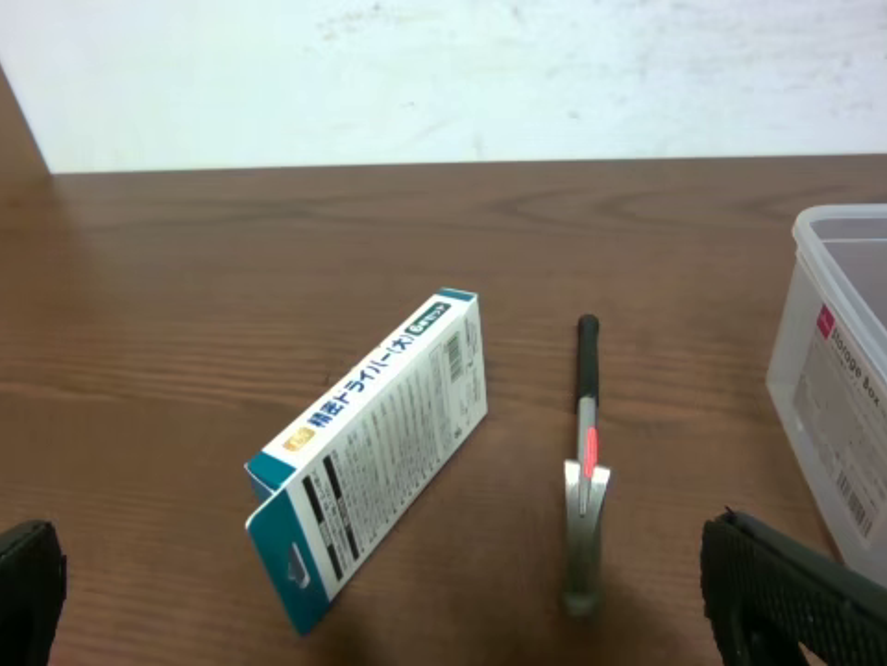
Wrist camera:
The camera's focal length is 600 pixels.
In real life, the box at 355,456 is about 14.6 cm long.
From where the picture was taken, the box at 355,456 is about 23.6 cm away.
